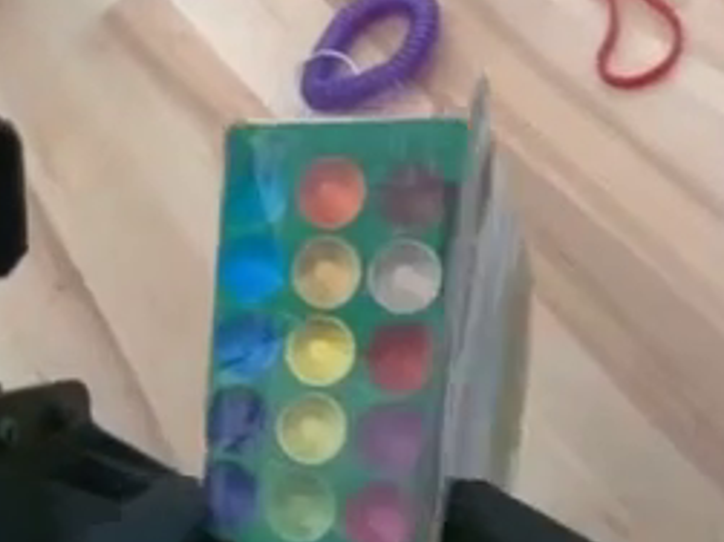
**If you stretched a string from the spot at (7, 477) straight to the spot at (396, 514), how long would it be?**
Just about 8.6 cm.

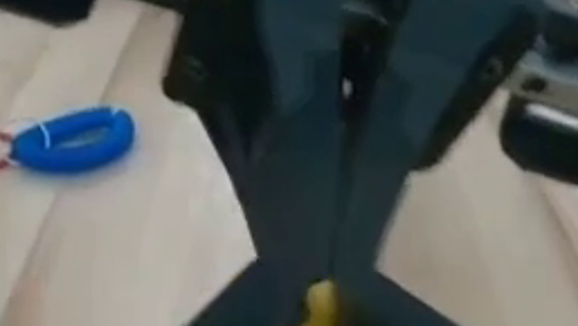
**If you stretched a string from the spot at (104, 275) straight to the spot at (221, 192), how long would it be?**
Just about 6.9 cm.

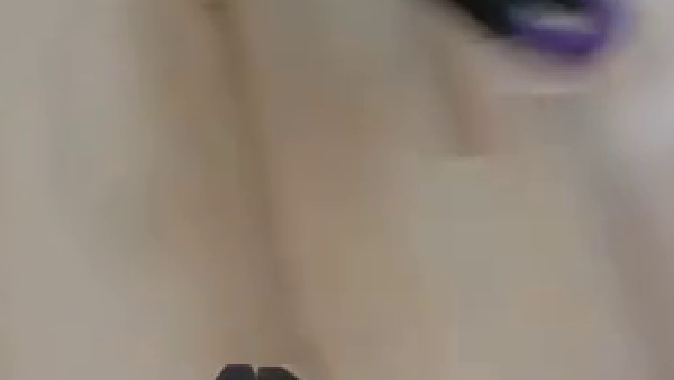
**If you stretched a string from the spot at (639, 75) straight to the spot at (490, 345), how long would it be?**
Just about 14.5 cm.

